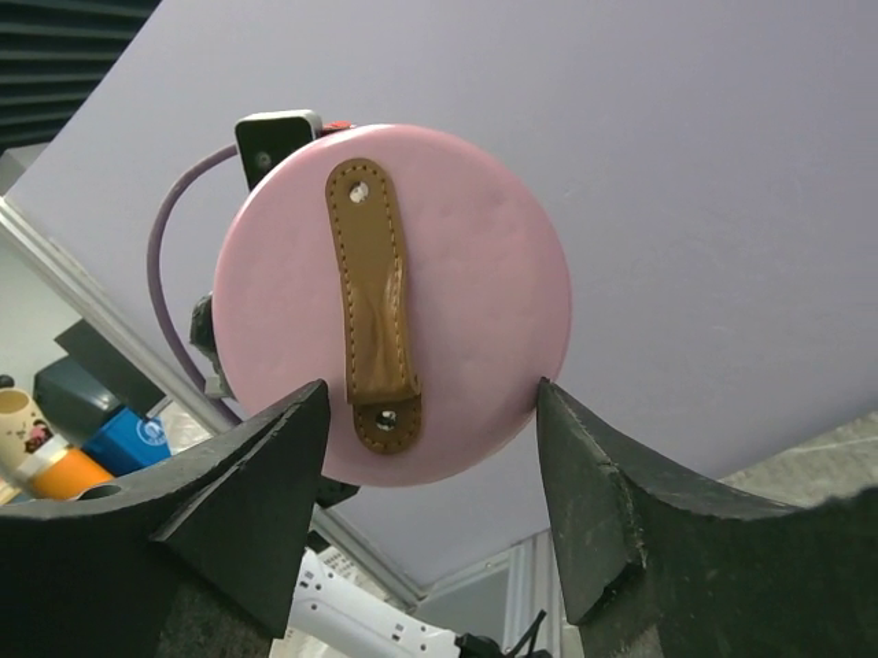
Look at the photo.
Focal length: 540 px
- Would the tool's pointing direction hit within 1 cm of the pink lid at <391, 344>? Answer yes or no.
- no
